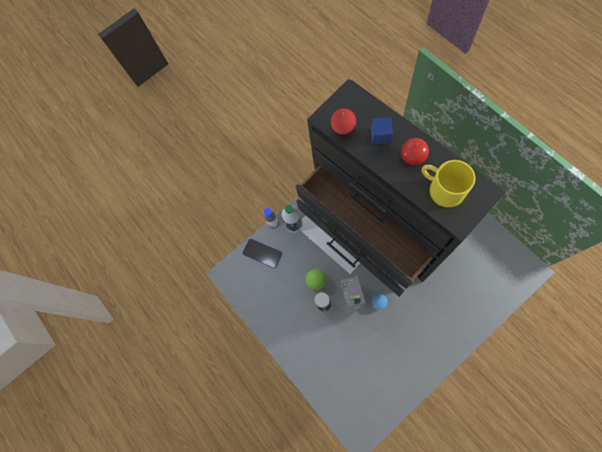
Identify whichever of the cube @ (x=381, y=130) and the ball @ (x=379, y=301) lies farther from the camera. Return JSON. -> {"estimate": "ball"}
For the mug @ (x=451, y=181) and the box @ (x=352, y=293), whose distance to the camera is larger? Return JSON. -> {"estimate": "box"}
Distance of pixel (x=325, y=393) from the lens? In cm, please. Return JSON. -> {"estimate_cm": 149}
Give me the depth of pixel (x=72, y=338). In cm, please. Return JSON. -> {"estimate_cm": 255}
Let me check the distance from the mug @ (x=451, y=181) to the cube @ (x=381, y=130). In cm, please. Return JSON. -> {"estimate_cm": 22}
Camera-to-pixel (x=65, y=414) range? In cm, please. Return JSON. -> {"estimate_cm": 242}
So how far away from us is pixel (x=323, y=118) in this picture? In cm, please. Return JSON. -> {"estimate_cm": 118}
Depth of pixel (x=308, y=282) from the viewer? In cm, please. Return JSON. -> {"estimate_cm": 155}
